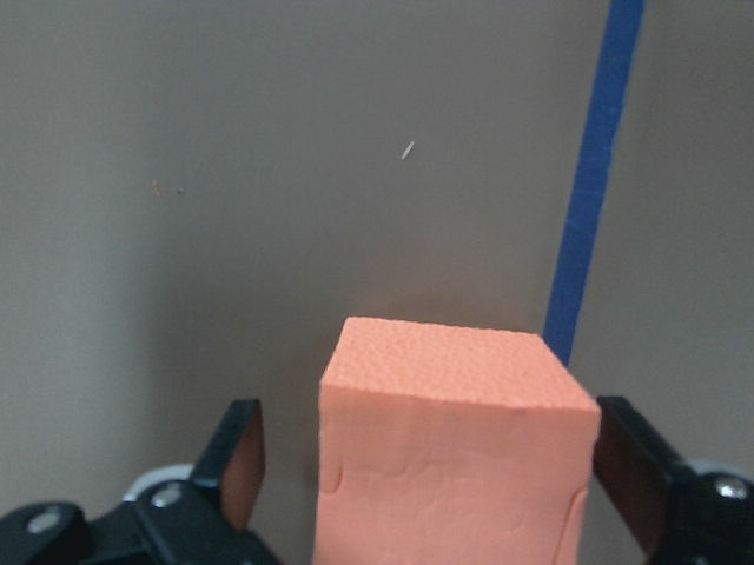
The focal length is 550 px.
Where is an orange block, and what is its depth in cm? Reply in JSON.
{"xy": [460, 430], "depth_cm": 11.5}
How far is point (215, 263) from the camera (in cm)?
17.2
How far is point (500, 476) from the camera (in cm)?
11.6
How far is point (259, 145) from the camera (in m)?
0.166
